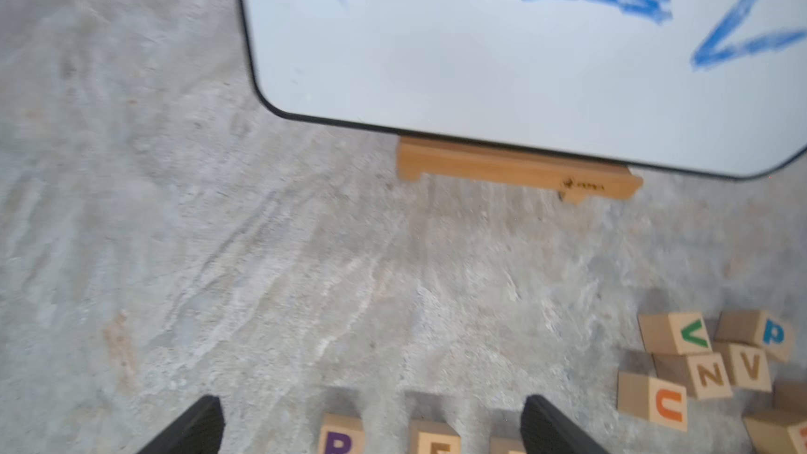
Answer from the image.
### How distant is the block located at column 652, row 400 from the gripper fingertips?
10.2in

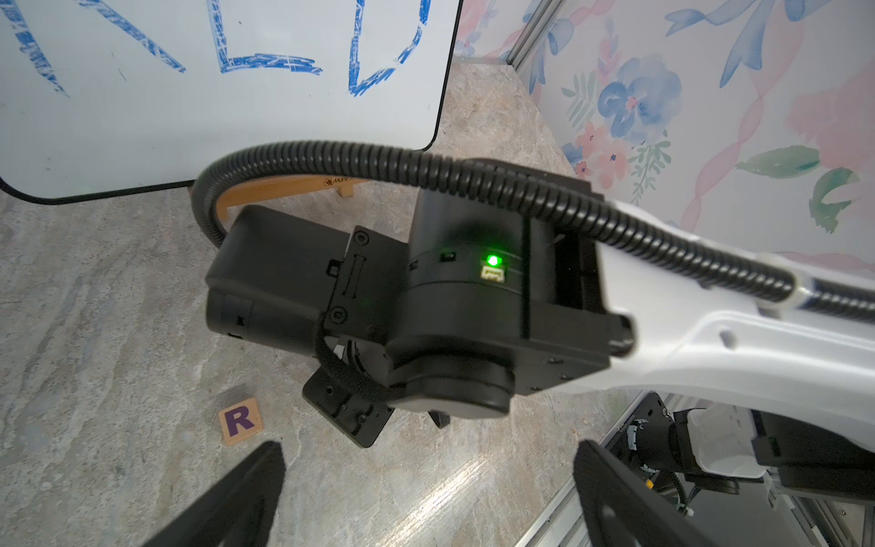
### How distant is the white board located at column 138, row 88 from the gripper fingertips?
13.0in

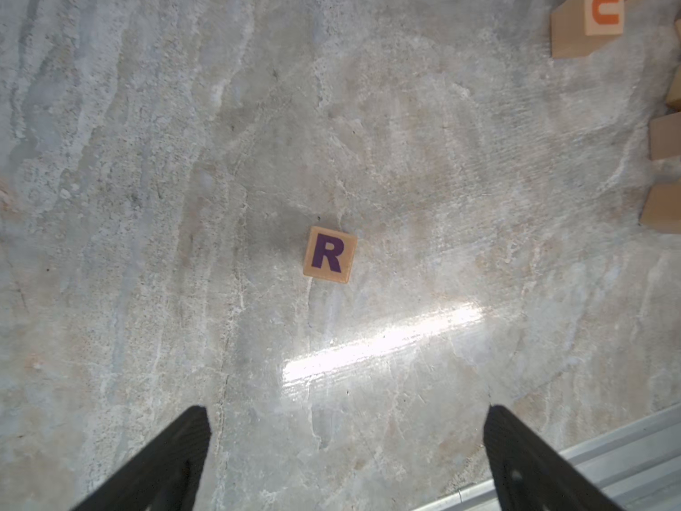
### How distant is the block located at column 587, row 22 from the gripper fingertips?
10.5in

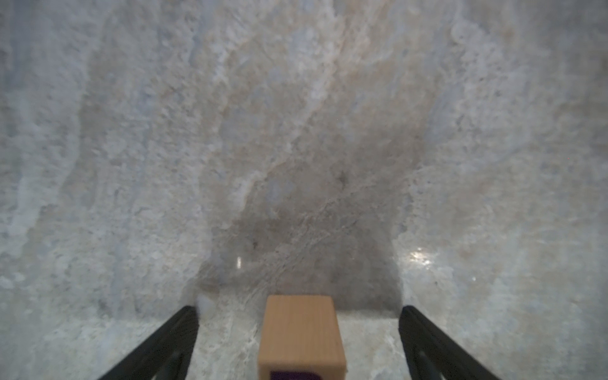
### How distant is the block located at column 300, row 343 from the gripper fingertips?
0.8in

